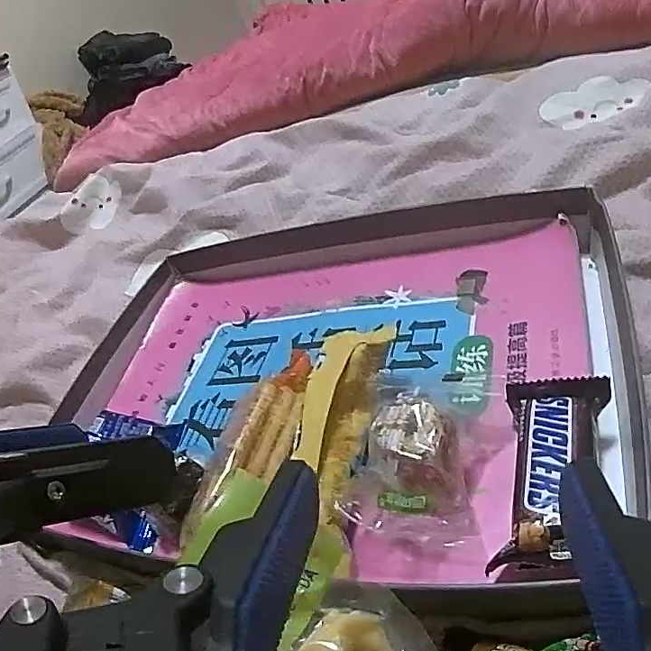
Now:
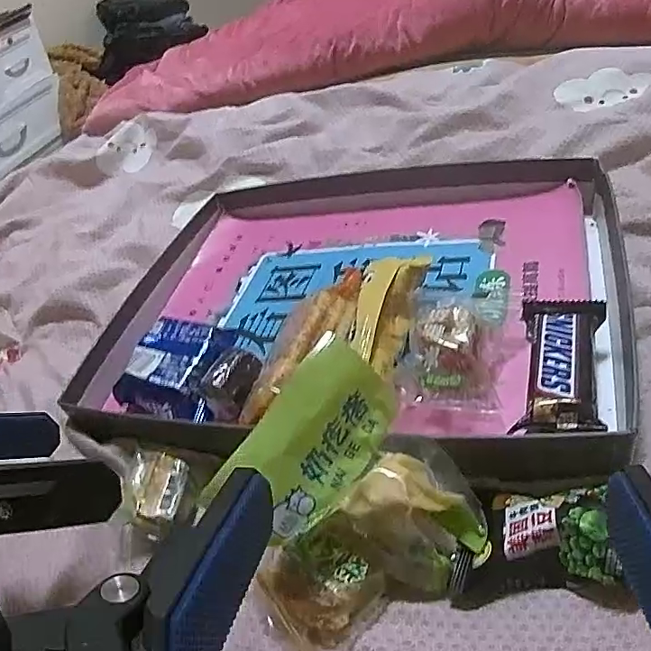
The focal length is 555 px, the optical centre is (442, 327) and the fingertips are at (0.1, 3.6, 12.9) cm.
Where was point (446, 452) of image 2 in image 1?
[406, 605]
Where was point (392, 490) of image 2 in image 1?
out of view
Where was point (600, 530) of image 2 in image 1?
out of view
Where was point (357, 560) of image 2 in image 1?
out of view
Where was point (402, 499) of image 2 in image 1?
out of view
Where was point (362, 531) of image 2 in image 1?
out of view
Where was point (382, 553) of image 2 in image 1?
out of view
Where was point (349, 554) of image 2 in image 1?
out of view
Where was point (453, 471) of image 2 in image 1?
[416, 628]
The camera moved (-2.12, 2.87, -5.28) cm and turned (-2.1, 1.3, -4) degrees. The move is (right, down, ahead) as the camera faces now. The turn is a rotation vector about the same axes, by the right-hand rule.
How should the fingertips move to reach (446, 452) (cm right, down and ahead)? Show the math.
Same point in image 1: (406, 605)
Lens distortion: too large to triangulate
Depth ≈ 21.4 cm
Right of the camera = (x - centre x) · depth / focal length = (446 - 442) · 21.4 / 555 = 0.2 cm
Down from the camera = (y - centre y) · depth / focal length = (452 - 327) · 21.4 / 555 = 4.8 cm
Offset = (right, down, depth) - fingertips = (0.2, 4.8, 21.4) - (0.1, 3.6, 12.9) = (0.1, 1.2, 8.5) cm
Is that point where the fingertips would close? no
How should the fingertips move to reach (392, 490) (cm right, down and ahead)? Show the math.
Same point in image 1: out of view, so can't triangulate
Depth ≈ 18.0 cm
Right of the camera = (x - centre x) · depth / focal length = (392 - 442) · 18.0 / 555 = -1.6 cm
Down from the camera = (y - centre y) · depth / focal length = (490 - 327) · 18.0 / 555 = 5.3 cm
Offset = (right, down, depth) - fingertips = (-1.6, 5.3, 18.0) - (0.1, 3.6, 12.9) = (-1.7, 1.7, 5.1) cm
Is that point where the fingertips would close? no
